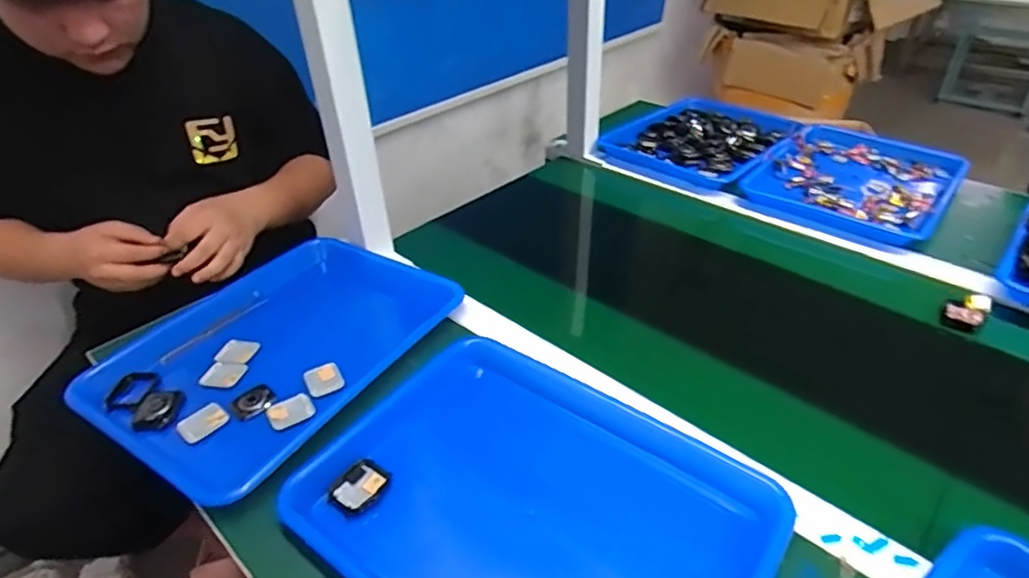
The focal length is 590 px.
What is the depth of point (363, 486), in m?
0.479
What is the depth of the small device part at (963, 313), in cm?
65.5
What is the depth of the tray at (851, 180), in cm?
90.2
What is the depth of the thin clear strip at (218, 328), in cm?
66.7
